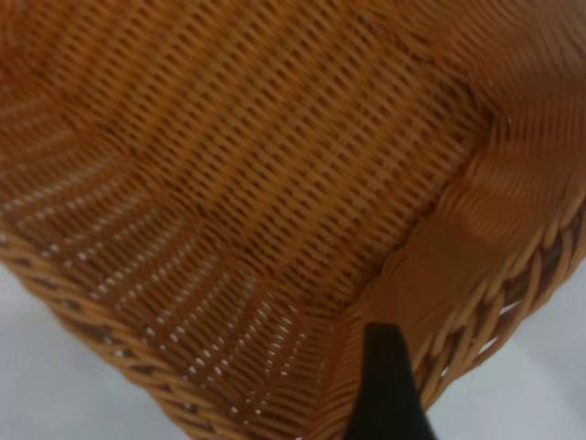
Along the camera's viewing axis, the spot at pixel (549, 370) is 25cm out.
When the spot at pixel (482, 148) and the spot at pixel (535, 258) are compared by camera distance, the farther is the spot at pixel (482, 148).
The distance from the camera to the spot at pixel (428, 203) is 25cm.
